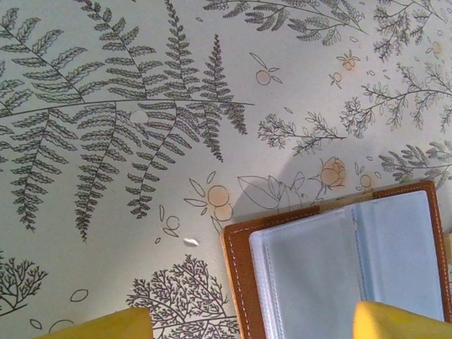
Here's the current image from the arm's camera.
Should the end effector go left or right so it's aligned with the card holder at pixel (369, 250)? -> That's right.
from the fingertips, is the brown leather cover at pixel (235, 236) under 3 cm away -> Nope
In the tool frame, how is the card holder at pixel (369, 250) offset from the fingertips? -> It's 6.8 cm right, 3.4 cm down and 8.5 cm forward.
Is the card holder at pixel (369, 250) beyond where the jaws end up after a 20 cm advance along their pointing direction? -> Nope
